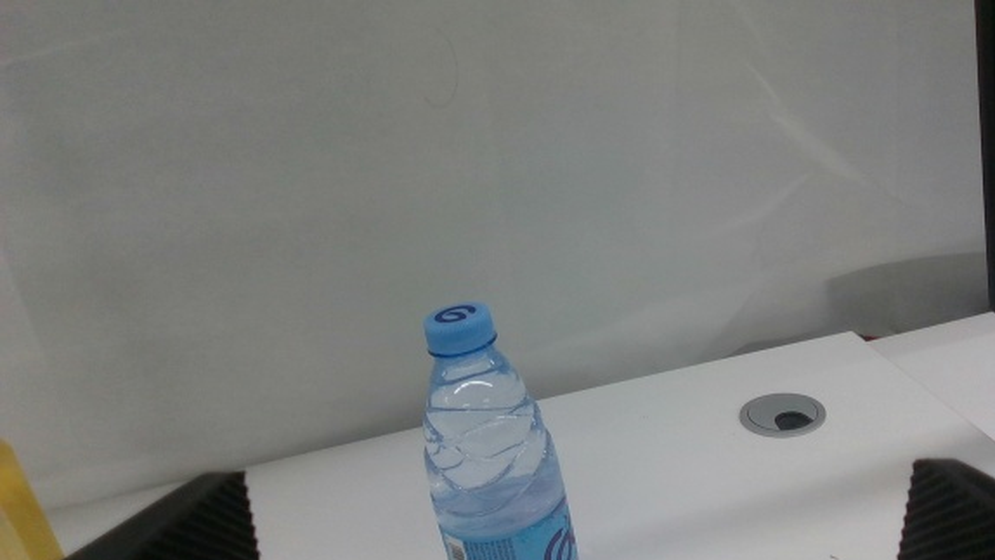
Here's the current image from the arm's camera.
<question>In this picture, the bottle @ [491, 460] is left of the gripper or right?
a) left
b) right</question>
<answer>a) left</answer>
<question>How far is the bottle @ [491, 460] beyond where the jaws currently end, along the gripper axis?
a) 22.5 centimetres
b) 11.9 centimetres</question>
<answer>a) 22.5 centimetres</answer>
